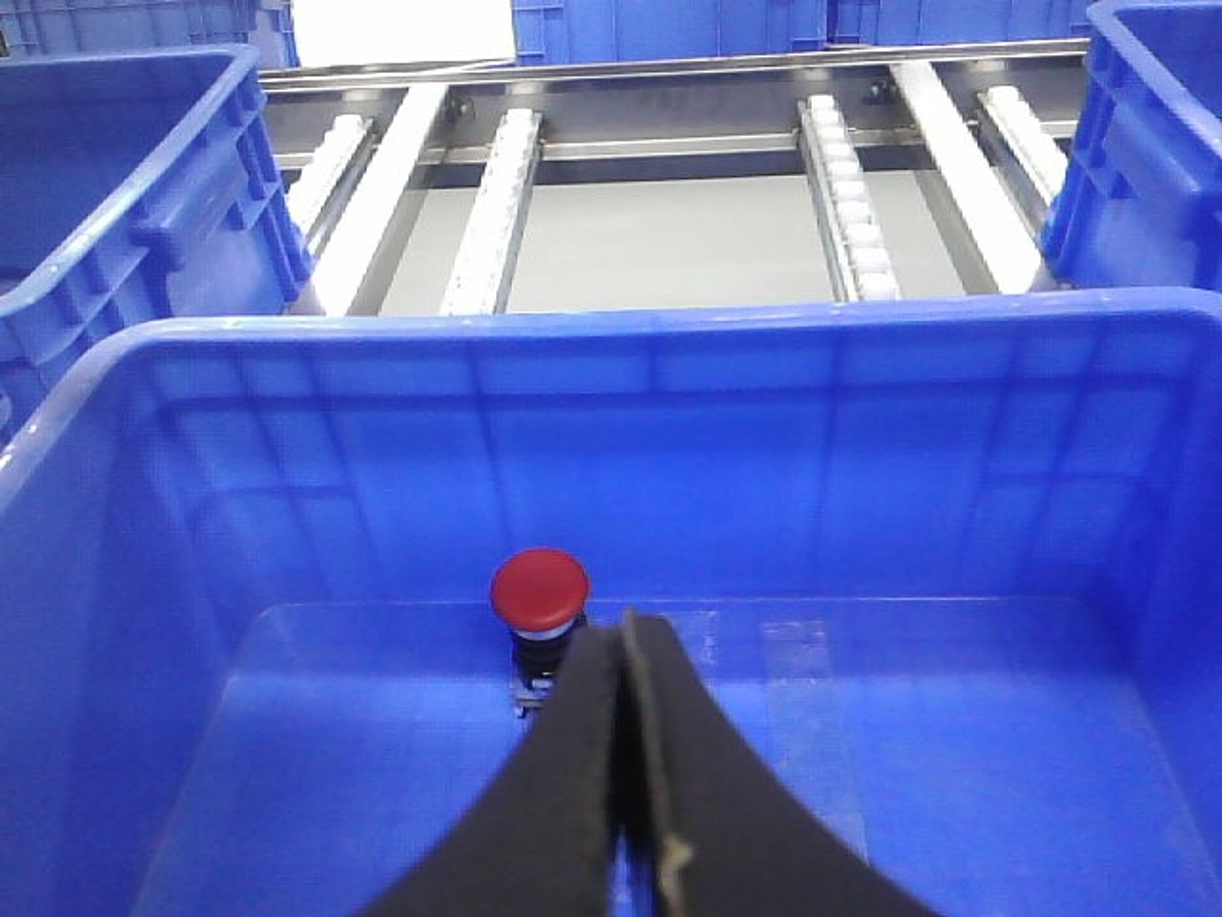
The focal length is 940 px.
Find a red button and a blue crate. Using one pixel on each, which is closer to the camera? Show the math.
Red button: at (541, 587), depth ≈ 36.9 cm
Blue crate: at (923, 526), depth ≈ 41.2 cm
Comparison: 36.9 < 41.2
Closer to the camera: red button
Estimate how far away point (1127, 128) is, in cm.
52.4
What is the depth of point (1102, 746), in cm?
38.6
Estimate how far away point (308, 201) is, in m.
0.84
